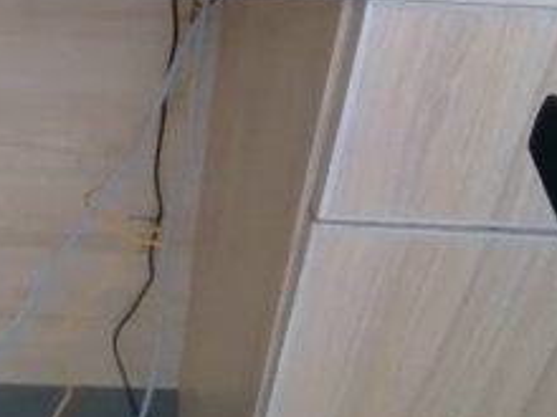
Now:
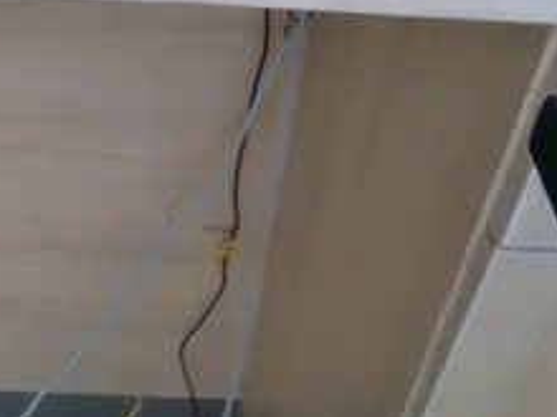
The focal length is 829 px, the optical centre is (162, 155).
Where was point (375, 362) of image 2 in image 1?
[243, 342]
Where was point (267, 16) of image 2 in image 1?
[172, 4]
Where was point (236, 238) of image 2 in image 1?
[161, 227]
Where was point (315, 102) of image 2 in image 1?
[216, 89]
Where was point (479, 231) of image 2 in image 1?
[303, 206]
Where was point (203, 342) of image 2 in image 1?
[135, 331]
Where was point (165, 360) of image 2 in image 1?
[96, 349]
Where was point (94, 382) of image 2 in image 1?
[29, 372]
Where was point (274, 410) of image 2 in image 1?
[190, 397]
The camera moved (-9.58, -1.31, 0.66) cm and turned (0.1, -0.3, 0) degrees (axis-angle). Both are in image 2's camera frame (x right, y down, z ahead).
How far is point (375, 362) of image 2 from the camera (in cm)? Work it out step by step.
Match in image 1: (243, 342)
Lens distortion: small
With the camera's turn undone = (243, 342) rotated by (-0.1, 0.3, 0) degrees = (247, 344)
Parallax in x = 247 − 375 = -128 px
Pixels from centre = 247 − 162 = 85 px
Depth = (focal length × move right − pixels from centre × move ahead) / parallax = (829 × (-9.58) − 85 × 0.66) / (-128) = (-7941.82 − 56.1) / (-128) = -7997.92 / (-128) = 62.5 cm
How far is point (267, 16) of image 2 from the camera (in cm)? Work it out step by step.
Match in image 1: (172, 4)
Lens distortion: small
With the camera's turn undone = (172, 4) rotated by (-0.1, 0.3, 0) degrees = (176, 5)
Parallax in x = 176 − 267 = -91 px
Pixels from centre = 176 − 162 = 14 px
Depth = (focal length × move right − pixels from centre × move ahead) / parallax = (829 × (-9.58) − 14 × 0.66) / (-91) = (-7941.82 − 9.24) / (-91) = -7951.06 / (-91) = 87.4 cm
